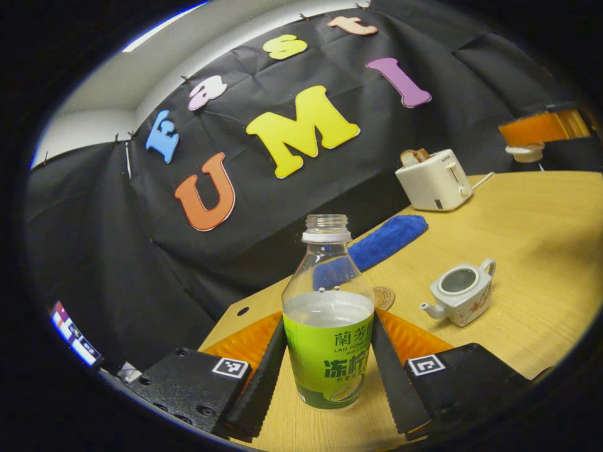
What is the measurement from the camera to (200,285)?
0.806m

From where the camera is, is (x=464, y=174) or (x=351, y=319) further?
(x=464, y=174)

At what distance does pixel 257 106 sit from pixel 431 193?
696mm

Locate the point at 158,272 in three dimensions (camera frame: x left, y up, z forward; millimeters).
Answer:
(656, -226, 718)

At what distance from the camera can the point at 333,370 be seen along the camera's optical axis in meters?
0.093

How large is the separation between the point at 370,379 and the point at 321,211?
55.9cm

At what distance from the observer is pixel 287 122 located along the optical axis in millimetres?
621

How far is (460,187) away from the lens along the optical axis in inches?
14.68

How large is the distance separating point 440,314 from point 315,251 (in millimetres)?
145

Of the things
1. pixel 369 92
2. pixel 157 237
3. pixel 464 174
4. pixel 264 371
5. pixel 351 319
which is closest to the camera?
pixel 264 371

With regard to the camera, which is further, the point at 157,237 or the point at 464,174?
the point at 157,237

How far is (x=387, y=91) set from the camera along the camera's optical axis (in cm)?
53.2

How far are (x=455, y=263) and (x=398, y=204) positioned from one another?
44.2 cm

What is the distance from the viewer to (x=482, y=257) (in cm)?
19.9

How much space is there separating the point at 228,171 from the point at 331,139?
15.64 inches

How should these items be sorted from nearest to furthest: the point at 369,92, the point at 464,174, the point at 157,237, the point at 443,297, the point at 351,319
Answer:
1. the point at 351,319
2. the point at 443,297
3. the point at 464,174
4. the point at 369,92
5. the point at 157,237

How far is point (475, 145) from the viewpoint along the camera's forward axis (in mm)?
451

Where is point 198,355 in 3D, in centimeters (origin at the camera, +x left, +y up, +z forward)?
(5.1, -6.7, 6.6)

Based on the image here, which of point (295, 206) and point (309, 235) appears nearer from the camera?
point (309, 235)

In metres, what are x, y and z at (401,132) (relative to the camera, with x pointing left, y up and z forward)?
(-0.335, 0.376, 0.568)

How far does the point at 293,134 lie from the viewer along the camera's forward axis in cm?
62.5

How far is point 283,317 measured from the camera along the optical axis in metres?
0.114

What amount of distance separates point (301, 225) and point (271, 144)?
0.343 metres
